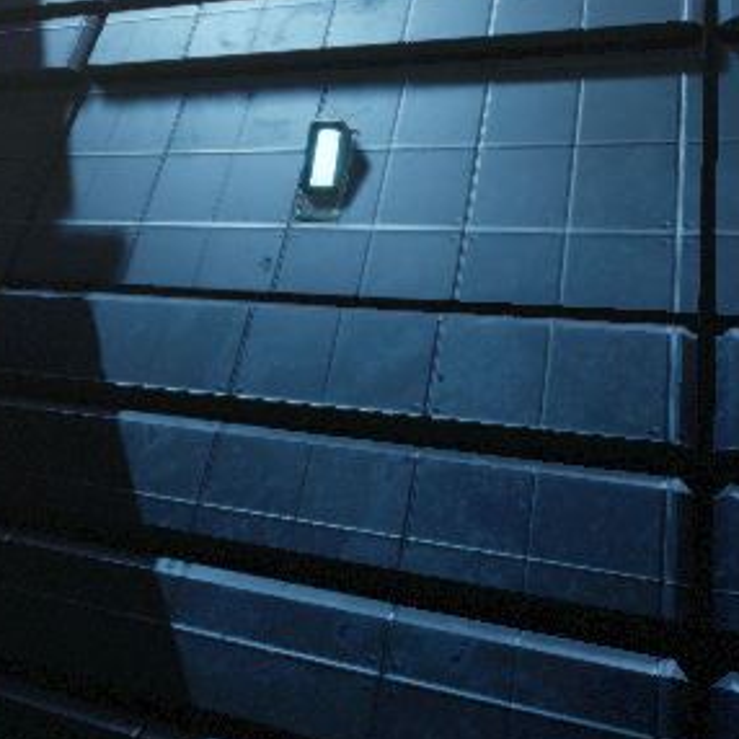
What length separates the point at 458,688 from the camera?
500 centimetres

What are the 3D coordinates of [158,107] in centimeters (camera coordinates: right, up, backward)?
(-205, 256, -772)

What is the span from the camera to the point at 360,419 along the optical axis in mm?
5773

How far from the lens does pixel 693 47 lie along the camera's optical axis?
597cm

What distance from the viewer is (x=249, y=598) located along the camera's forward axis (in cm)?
559

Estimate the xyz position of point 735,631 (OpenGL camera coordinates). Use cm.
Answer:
(190, -131, -461)

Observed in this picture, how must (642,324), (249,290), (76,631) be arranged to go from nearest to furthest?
(642,324) → (76,631) → (249,290)

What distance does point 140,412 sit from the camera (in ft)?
21.7

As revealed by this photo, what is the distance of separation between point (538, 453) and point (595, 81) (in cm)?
293

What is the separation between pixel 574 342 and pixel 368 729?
2551 mm

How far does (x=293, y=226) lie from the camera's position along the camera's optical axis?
6696 mm

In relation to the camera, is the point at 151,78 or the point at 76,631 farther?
the point at 151,78

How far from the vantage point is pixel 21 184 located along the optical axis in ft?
26.2

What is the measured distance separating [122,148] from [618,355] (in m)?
5.05

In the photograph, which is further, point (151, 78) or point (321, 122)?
point (151, 78)

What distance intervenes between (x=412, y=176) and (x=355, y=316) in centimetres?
132

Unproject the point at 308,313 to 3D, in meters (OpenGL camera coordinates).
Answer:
(-0.45, 0.44, -6.12)

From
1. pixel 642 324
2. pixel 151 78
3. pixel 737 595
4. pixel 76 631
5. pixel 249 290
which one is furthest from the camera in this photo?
pixel 151 78

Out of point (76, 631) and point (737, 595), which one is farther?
point (76, 631)

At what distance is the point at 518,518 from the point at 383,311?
1.72 m

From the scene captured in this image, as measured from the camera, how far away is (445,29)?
6569 millimetres

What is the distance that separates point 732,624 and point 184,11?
6887 millimetres

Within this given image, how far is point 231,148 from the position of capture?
7.22 meters
